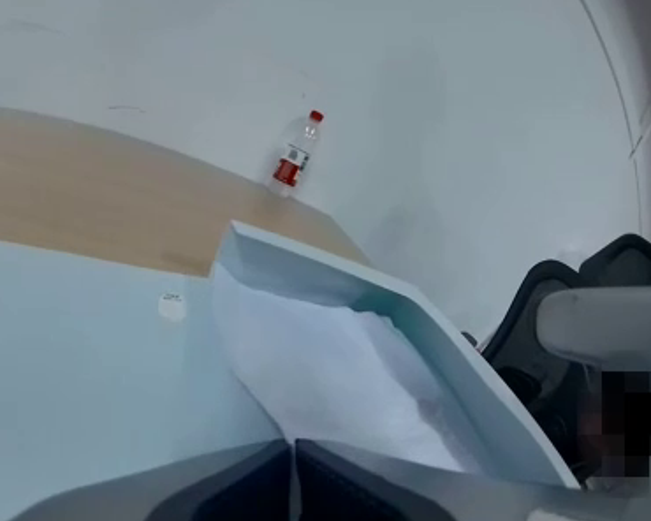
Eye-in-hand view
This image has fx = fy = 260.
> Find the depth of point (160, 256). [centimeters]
Roughly 20.8 cm.
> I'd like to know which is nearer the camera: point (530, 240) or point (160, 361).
Point (160, 361).
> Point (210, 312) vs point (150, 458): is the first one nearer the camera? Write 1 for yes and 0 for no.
0
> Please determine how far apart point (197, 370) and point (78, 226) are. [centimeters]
Roughly 17.8 cm.
